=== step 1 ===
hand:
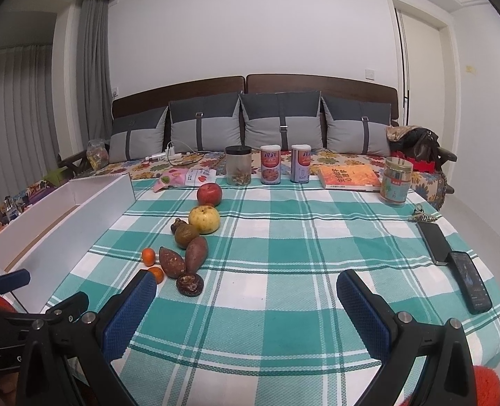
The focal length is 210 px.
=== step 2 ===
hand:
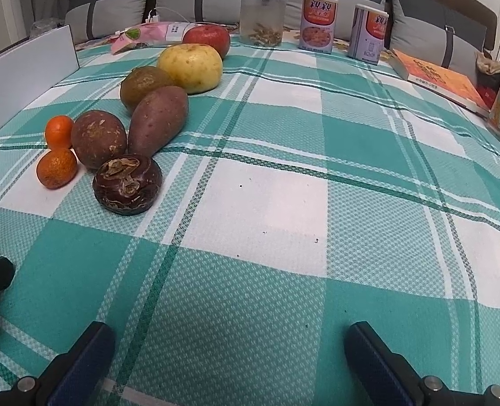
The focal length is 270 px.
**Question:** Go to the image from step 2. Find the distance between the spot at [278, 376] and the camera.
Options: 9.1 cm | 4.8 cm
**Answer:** 9.1 cm

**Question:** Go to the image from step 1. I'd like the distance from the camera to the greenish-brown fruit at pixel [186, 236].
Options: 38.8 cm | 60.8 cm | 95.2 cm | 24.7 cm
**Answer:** 38.8 cm

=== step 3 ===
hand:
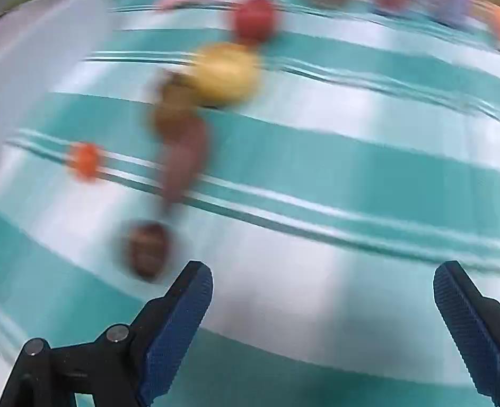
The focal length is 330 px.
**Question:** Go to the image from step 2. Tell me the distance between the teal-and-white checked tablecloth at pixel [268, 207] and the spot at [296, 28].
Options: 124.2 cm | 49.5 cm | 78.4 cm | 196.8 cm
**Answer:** 124.2 cm

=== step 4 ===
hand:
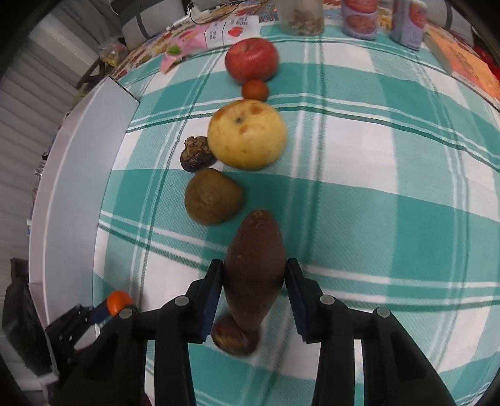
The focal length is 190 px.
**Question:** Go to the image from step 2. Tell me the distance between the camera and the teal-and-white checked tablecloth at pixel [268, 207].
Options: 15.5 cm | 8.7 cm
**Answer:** 15.5 cm

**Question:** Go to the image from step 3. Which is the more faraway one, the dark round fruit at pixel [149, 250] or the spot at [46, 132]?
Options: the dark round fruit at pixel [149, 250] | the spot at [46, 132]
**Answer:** the spot at [46, 132]

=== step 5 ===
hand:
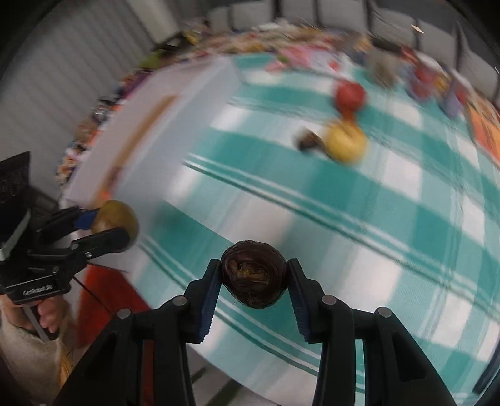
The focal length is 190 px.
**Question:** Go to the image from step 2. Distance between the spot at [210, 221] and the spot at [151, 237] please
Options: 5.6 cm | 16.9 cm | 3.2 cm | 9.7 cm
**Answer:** 3.2 cm

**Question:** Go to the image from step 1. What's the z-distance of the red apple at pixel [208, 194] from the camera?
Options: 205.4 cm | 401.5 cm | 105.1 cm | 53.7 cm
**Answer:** 53.7 cm

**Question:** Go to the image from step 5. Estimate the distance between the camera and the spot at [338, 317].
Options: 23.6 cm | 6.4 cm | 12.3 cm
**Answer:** 6.4 cm

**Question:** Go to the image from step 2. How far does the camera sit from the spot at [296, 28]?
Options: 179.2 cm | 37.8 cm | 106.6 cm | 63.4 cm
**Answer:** 106.6 cm

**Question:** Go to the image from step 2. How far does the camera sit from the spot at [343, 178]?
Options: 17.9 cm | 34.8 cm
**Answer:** 17.9 cm

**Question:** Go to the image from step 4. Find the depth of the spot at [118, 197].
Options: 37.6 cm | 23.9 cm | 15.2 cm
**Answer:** 23.9 cm

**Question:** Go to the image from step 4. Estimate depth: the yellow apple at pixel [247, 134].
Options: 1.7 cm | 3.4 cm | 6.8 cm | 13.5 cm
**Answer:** 13.5 cm

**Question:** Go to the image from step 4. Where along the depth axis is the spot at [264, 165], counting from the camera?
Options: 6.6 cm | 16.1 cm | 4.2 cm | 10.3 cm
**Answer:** 16.1 cm

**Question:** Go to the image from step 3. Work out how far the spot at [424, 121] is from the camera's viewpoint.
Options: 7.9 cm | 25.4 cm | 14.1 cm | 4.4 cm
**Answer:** 25.4 cm

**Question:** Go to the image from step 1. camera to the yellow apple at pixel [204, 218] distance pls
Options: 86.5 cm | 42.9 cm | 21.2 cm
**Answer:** 42.9 cm

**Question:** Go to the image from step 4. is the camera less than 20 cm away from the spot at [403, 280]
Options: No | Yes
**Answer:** Yes

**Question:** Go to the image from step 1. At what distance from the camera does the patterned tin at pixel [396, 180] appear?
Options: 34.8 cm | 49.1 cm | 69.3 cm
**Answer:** 49.1 cm

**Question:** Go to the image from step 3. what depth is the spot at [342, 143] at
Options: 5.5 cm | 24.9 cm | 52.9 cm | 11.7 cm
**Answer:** 24.9 cm

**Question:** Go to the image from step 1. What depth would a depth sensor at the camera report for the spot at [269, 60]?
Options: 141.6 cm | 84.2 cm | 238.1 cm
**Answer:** 141.6 cm

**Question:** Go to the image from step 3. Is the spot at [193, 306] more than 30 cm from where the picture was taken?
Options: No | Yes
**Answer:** No

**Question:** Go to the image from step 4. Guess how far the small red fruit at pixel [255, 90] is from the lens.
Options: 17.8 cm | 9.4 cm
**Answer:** 17.8 cm

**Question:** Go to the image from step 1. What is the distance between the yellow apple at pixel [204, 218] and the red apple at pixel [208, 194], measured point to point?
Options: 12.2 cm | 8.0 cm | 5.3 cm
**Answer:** 12.2 cm

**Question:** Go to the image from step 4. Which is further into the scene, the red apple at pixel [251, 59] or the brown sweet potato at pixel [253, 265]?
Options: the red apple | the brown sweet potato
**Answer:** the red apple

